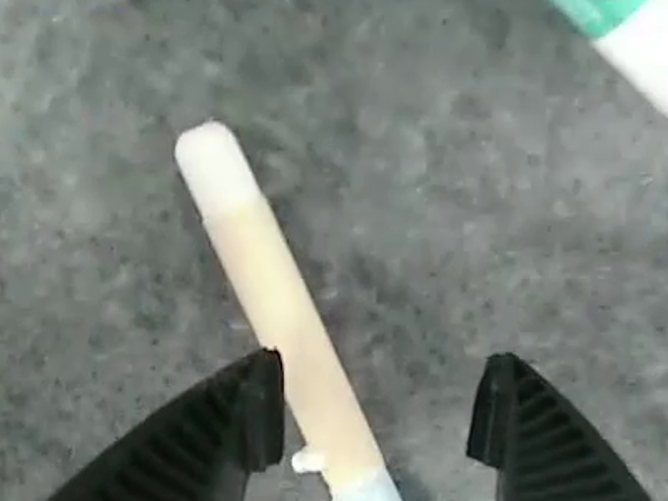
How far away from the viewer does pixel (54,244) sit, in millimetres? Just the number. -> 146
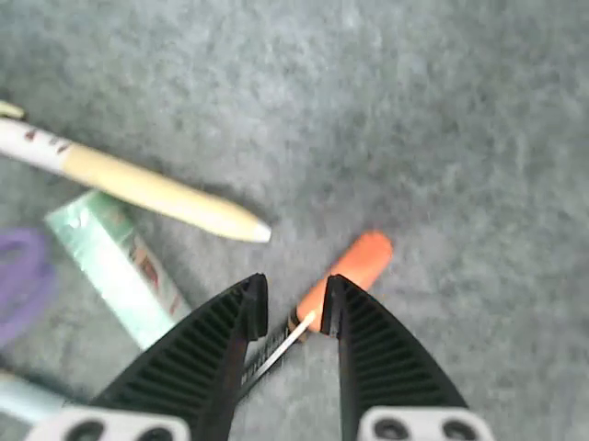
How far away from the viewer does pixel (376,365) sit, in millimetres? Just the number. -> 93
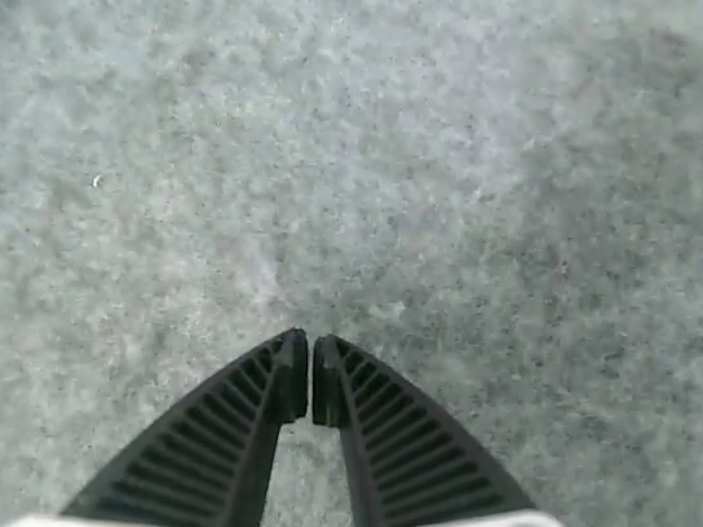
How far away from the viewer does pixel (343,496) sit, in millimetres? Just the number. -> 136
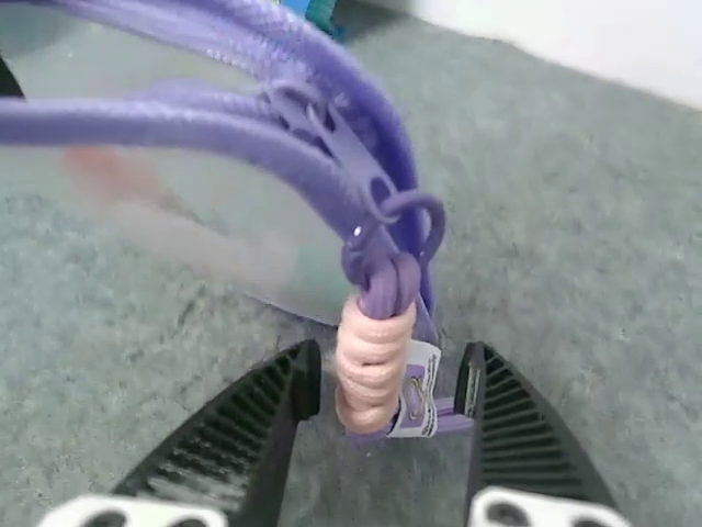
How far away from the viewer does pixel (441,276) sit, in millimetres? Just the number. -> 282
